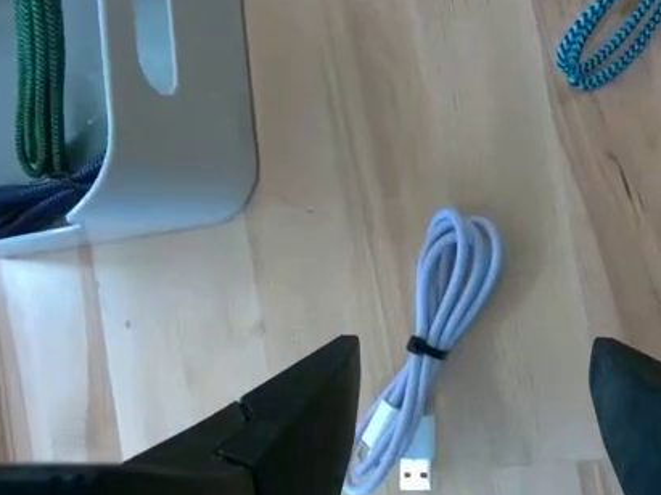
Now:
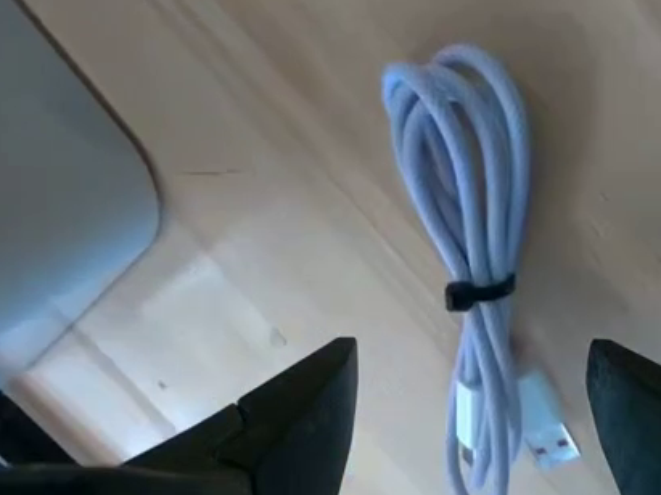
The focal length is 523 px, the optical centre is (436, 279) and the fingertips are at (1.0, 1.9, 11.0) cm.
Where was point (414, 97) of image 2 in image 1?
[450, 229]
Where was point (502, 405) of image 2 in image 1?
[407, 427]
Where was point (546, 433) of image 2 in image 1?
[417, 462]
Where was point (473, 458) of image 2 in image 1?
[367, 455]
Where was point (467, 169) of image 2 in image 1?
[458, 282]
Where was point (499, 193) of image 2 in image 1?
[466, 301]
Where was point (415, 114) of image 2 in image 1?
[446, 239]
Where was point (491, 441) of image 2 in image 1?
[388, 447]
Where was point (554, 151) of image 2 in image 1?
[502, 295]
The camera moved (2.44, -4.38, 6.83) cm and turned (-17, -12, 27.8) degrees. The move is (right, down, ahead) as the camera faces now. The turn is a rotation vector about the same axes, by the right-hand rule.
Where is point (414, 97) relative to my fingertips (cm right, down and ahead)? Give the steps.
Match in image 1: (450, 229)
Lens distortion: small
With the camera's turn undone = (450, 229) rotated by (17, 12, -27.8) degrees = (496, 37)
Shift in x = 496 - 414 = 82 px
Pixels from centre = 496 - 436 = 60 px
Depth = (focal length * move right - pixels from centre * move ahead) / shift = (523 * 2.44 - 60 * 6.83) / 82 = (1276.12 - 409.8) / 82 = 866.32 / 82 = 10.6 cm
Right of the camera = (x - centre x) * depth / focal length = (414 - 436) * 10.6 / 523 = -0.4 cm
Down from the camera = (y - centre y) * depth / focal length = (97 - 279) * 10.6 / 523 = -3.7 cm
From the fingertips = (right, down, depth) - fingertips = (-0.4, -3.7, 10.6) - (1.0, 1.9, 11.0) = (-1.4, -5.6, -0.4) cm
Between the fingers? no
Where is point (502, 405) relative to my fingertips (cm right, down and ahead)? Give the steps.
Match in image 1: (407, 427)
Lens distortion: small
With the camera's turn undone = (407, 427) rotated by (17, 12, -27.8) degrees = (548, 245)
Shift in y = 245 - 405 = -160 px
Pixels from centre = 245 - 279 = -34 px
Depth = (focal length * move down - pixels from centre * move ahead) / shift = (523 * (-4.38) - (-34) * 6.83) / (-160) = (-2290.74 - (-232.22)) / (-160) = -2058.52 / (-160) = 12.9 cm
Right of the camera = (x - centre x) * depth / focal length = (502 - 436) * 12.9 / 523 = 1.6 cm
Down from the camera = (y - centre y) * depth / focal length = (405 - 279) * 12.9 / 523 = 3.1 cm
From the fingertips = (right, down, depth) - fingertips = (1.6, 3.1, 12.9) - (1.0, 1.9, 11.0) = (0.6, 1.2, 1.9) cm
Between the fingers? no
